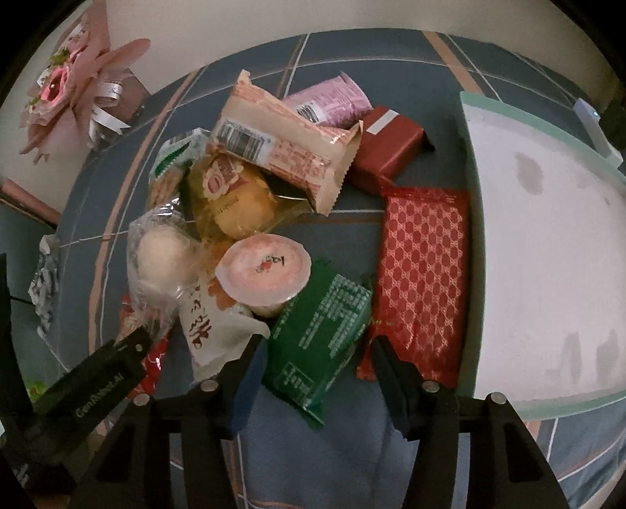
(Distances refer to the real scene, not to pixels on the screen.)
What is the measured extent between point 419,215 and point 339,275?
62mm

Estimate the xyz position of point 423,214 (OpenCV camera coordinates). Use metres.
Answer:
(0.064, -0.036, 0.130)

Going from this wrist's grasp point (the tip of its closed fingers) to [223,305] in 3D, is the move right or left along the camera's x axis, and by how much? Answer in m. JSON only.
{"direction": "left", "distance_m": 0.052}

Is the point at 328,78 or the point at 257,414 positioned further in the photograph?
the point at 328,78

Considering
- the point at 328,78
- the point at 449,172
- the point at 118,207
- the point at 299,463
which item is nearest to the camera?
the point at 299,463

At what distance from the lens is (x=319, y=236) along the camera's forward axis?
149 mm

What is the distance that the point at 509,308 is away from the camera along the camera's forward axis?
0.109m

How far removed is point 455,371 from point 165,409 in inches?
5.27

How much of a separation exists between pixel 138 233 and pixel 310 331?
0.145m

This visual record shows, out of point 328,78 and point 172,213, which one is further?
point 328,78

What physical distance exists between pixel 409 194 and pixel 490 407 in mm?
122

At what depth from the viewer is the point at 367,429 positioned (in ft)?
0.374

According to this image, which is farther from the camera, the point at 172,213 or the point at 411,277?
the point at 172,213

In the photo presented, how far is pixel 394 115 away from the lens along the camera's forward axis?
13.4 centimetres

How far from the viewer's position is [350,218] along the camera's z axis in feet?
0.483

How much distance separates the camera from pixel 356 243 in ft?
0.467

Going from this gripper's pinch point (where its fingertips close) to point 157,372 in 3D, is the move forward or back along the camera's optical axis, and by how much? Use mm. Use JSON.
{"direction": "forward", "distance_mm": 22}

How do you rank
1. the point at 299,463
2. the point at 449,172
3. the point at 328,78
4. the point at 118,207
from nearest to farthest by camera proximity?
1. the point at 299,463
2. the point at 449,172
3. the point at 328,78
4. the point at 118,207

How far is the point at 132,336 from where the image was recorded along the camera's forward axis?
0.405 ft

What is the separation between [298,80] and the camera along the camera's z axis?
0.202 m

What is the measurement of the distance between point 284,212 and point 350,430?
135 mm

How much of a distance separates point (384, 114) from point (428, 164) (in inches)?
1.84

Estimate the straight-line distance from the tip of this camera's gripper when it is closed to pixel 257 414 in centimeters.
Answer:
6.3

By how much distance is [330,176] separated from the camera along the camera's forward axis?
0.424 ft

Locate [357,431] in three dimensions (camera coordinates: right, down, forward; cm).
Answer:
(2.3, 8.8, 11.5)

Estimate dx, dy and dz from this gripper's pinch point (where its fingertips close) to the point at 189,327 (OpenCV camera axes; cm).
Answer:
(-8.0, -0.4, 0.5)

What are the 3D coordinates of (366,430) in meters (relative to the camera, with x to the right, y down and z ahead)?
(0.028, 0.087, 0.114)
